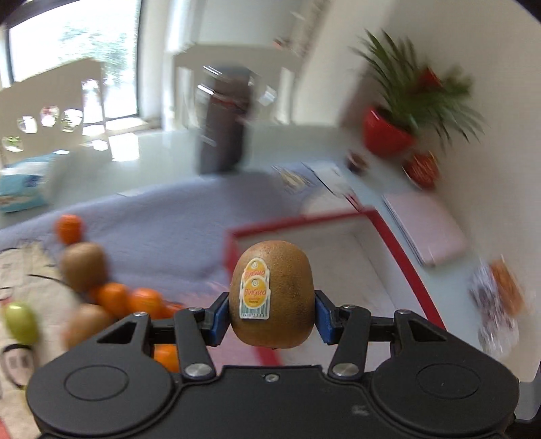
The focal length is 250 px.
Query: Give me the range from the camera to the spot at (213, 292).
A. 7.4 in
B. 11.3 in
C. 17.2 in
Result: B.
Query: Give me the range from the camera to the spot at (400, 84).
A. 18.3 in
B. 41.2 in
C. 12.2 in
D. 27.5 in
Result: A.
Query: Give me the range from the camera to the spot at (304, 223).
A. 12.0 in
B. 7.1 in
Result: A.
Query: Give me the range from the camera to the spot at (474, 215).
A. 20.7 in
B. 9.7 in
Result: A.
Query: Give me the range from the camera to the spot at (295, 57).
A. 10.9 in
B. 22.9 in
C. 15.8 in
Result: B.
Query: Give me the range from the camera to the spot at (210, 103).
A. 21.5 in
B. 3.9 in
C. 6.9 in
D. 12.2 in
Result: D.
